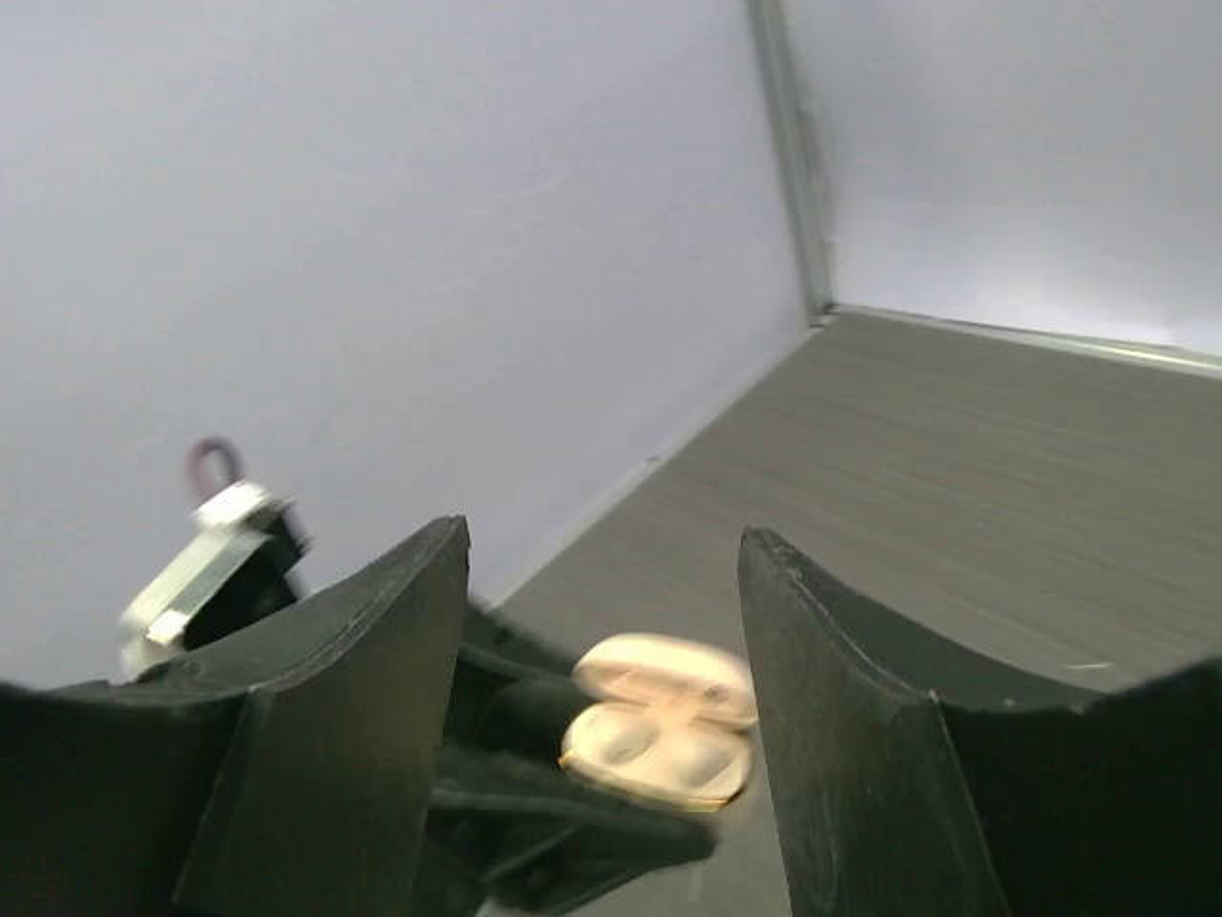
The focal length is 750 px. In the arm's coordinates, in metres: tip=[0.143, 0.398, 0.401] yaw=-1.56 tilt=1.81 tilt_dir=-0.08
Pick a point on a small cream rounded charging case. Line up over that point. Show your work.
Small cream rounded charging case: pixel (663, 744)
Where the gripper would land: (709, 765)
Gap right in the picture ≈ -0.011 m
Gap up in the picture ≈ 0.007 m
Picture right, in the arm's axes = (cos(yaw), sin(yaw)) = (cos(-1.56), sin(-1.56)) = (0.011, -1.000)
Picture up, in the arm's axes = (-sin(yaw), cos(yaw)) = (1.000, 0.011)
Move = gap right * picture right + gap up * picture up = -0.011 * (0.011, -1.000) + 0.007 * (1.000, 0.011) = (0.007, 0.011) m
Goal = tip + move = (0.143, 0.398) + (0.007, 0.011) = (0.150, 0.409) m
Distance to move = sqrt(0.007^2 + 0.011^2) = 0.013 m
Lined up already (within 0.02 m)? 0.013 < 0.02, so yes
